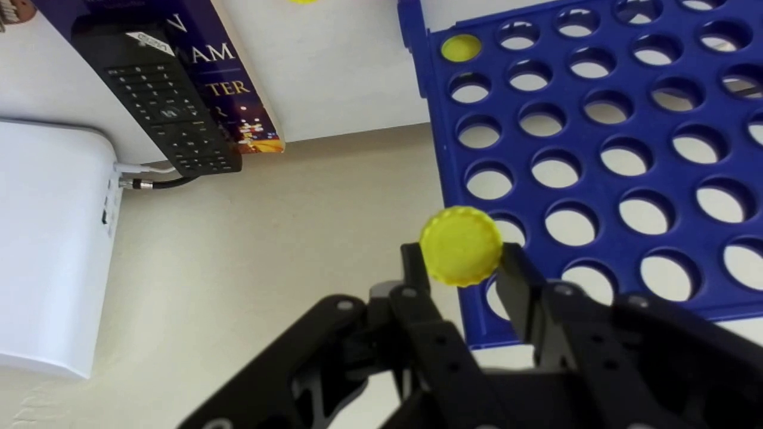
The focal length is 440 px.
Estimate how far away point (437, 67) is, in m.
0.26
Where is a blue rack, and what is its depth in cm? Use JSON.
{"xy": [621, 27], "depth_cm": 24.8}
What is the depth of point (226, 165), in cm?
38.5
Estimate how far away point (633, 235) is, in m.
0.20
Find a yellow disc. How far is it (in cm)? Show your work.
Position in the image: (462, 243)
Edges: (450, 208), (473, 284)
Span in pixels = sqrt((473 - 450)**2 + (284 - 208)**2) = 79 px
True span ~ 2.9 cm
Distance from the camera = focal length * true span / span in pixels = 440 * 2.9 / 79 = 16.2 cm
